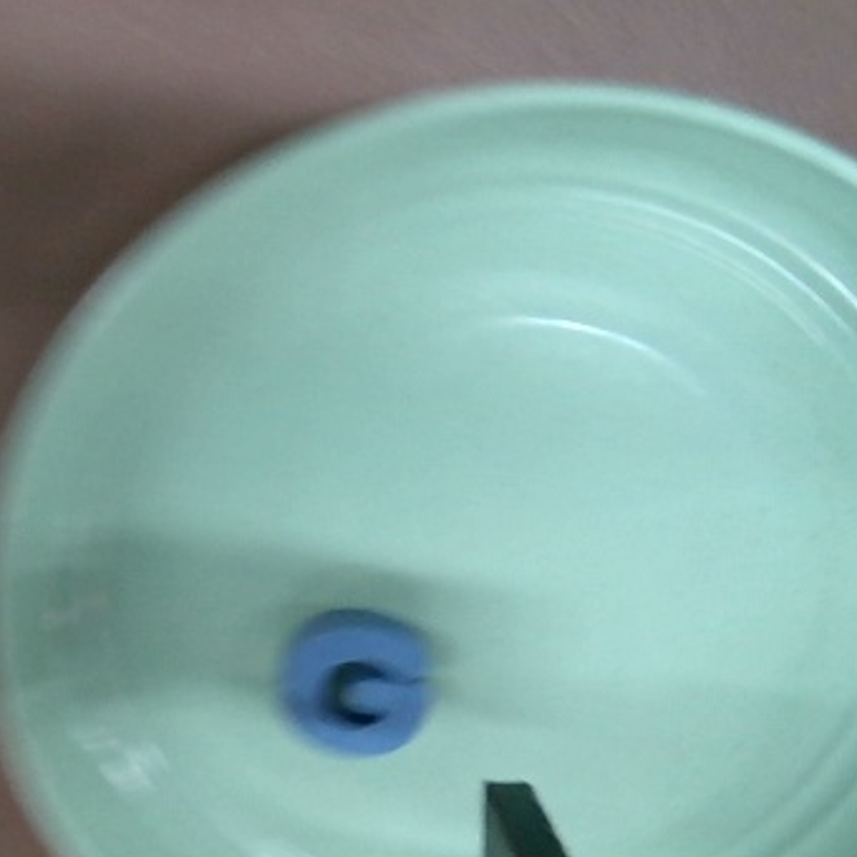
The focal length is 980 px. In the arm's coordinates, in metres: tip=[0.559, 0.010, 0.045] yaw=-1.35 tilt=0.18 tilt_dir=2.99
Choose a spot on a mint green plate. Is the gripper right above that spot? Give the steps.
Mint green plate: at (613, 389)
Where the gripper would land: (246, 678)
Offset right in the image ≈ 0.071 m
Offset up in the image ≈ 0.062 m
Image right, in the arm's axes = (cos(yaw), sin(yaw)) = (cos(-1.35), sin(-1.35)) = (0.219, -0.976)
Image up, in the arm's axes = (-sin(yaw), cos(yaw)) = (0.976, 0.219)
Move = offset right * image right + offset up * image up = 0.071 * (0.219, -0.976) + 0.062 * (0.976, 0.219) = (0.076, -0.056) m
Goal = tip + move = (0.559, 0.010) + (0.076, -0.056) = (0.635, -0.046) m
Distance to move = sqrt(0.076^2 + (-0.056)^2) = 0.094 m
Lined up (within 0.02 m)? 0.094 >= 0.02, so no
